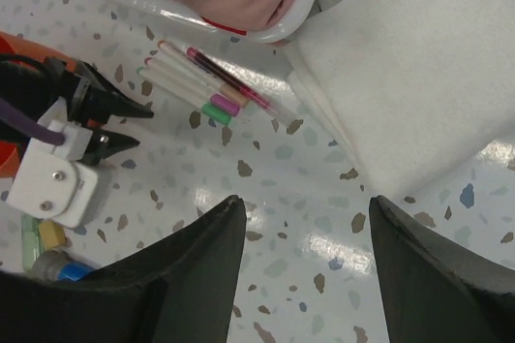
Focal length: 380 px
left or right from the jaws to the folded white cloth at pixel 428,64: right
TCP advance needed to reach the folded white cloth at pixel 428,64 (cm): 18.4
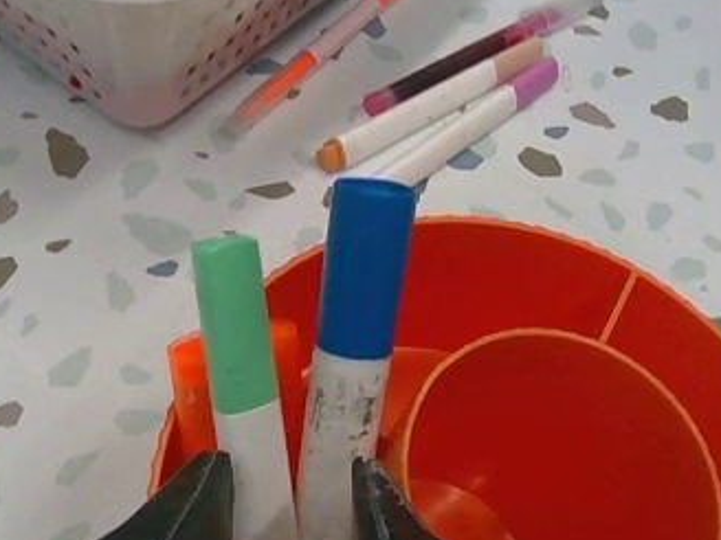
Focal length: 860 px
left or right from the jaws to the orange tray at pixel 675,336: right
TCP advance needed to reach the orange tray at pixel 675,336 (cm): 5.9
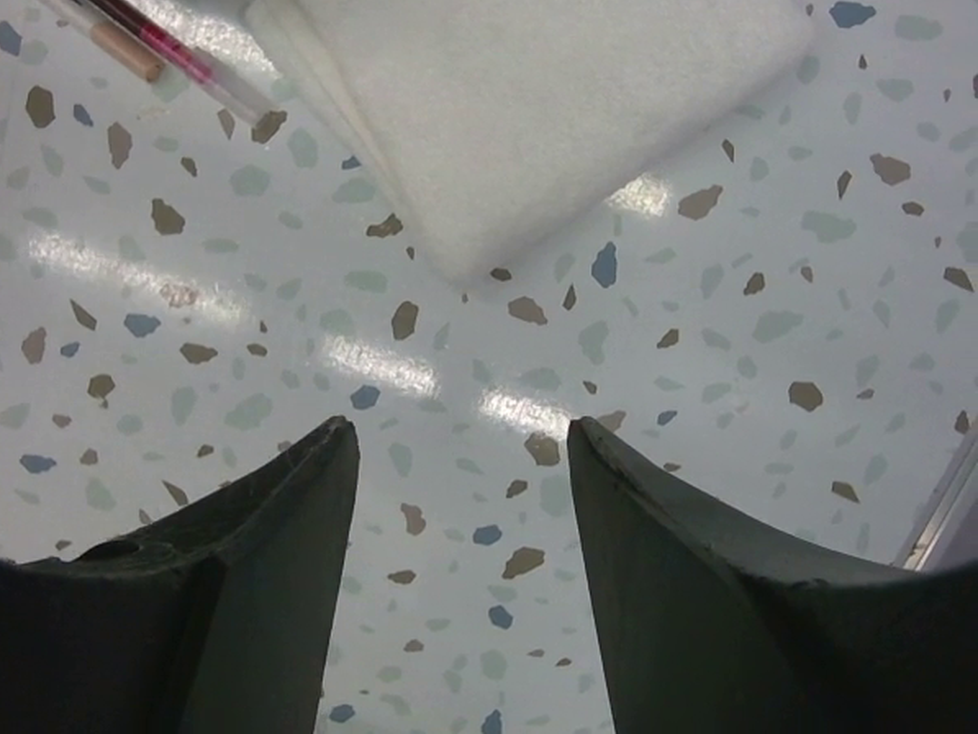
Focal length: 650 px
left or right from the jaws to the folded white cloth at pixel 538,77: right
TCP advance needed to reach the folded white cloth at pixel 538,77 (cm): 17.5
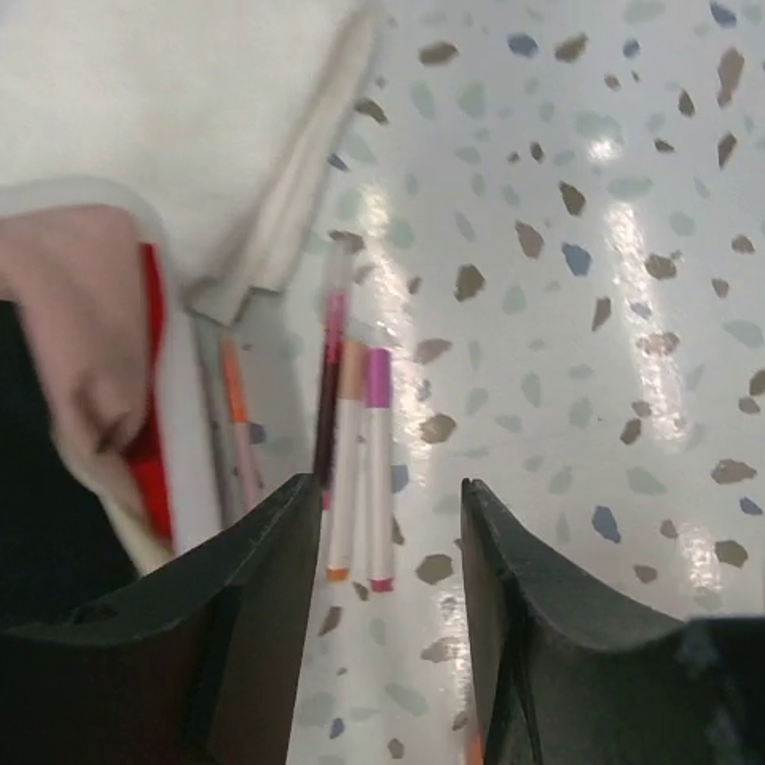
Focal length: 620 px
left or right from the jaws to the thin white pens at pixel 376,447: left
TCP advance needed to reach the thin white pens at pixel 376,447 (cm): 11.1
